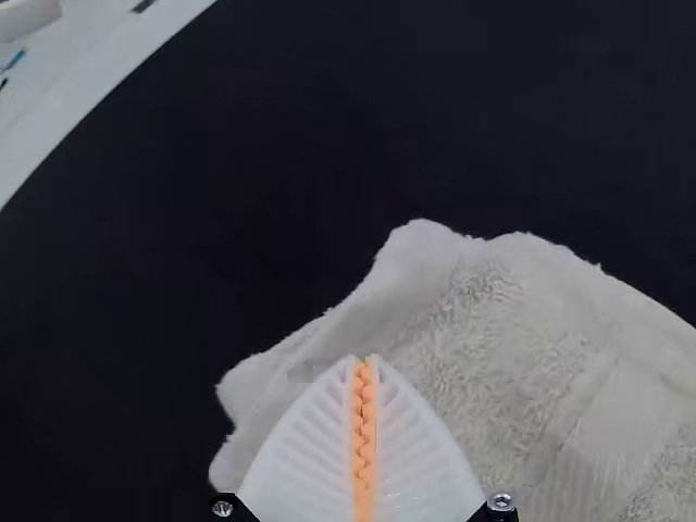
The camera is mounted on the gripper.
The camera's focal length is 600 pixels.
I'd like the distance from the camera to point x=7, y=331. around 325 mm
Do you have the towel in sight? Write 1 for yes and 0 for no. 1
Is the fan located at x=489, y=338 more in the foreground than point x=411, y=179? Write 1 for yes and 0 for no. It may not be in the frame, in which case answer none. none
